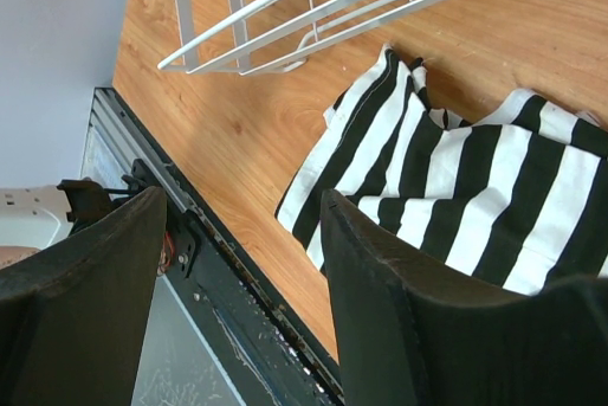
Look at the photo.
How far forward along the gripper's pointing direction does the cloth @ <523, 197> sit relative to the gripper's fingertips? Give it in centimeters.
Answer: 7 centimeters.
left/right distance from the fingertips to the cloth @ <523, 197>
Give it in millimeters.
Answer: Right: 165 millimeters.
